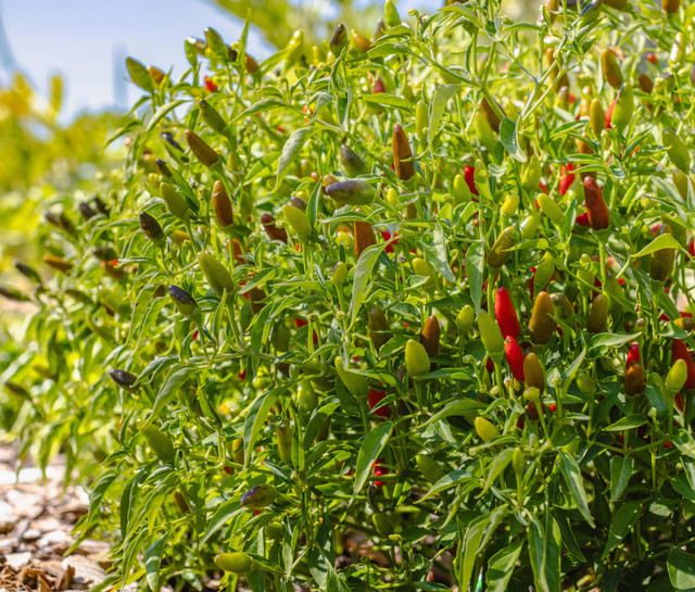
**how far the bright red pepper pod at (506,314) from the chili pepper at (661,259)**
0.089 metres.

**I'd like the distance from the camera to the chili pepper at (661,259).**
0.588 metres.

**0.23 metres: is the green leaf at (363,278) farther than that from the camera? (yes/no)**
Yes.

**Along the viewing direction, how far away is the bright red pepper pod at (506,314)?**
0.586 metres.

